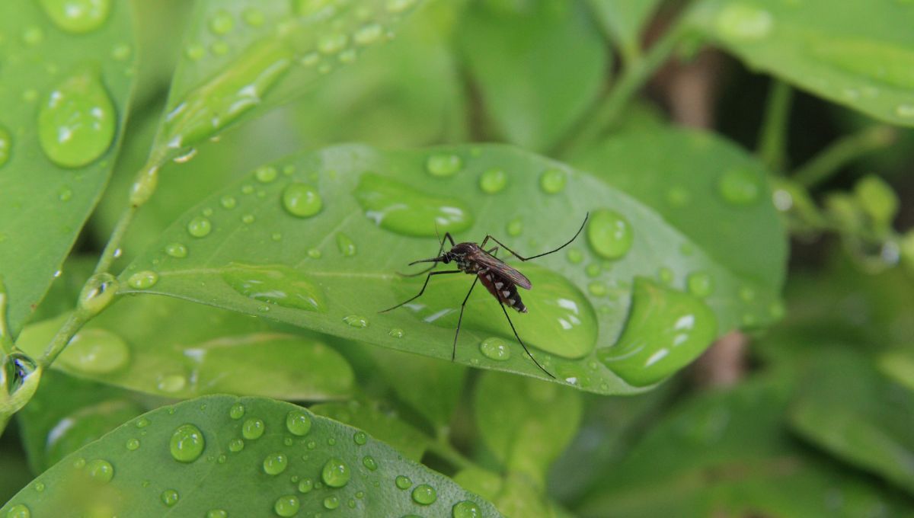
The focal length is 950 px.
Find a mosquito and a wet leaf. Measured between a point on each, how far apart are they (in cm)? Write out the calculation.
Mosquito: at (486, 275), depth ~ 5.6 cm
Wet leaf: at (358, 260), depth ~ 5.0 cm
Gap across the image ~ 0.7 cm
Depth gap = 5.6 - 5.0 = 0.6 cm
Straight-line distance = sqrt(gap across the image**2 + depth gap**2) = sqrt(0.7**2 + 0.6**2) = 0.9 cm
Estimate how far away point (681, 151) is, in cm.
6.6
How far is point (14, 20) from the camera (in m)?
0.052
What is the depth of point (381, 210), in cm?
5.2
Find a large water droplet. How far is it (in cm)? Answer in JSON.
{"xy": [228, 93], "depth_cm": 5.2}
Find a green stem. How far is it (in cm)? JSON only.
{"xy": [622, 91], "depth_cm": 7.4}
